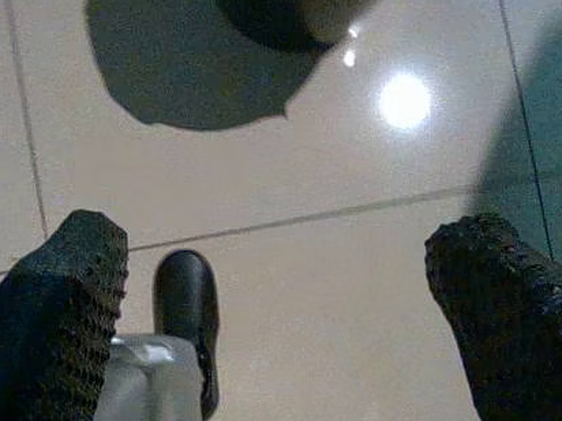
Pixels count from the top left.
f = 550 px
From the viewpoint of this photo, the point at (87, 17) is 65cm away.
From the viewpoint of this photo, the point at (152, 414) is 26cm away.
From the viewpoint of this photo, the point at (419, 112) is 68cm away.
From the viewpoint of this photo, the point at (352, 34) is 68cm away.
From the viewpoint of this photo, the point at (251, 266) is 66cm away.
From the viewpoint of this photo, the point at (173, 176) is 66cm away.
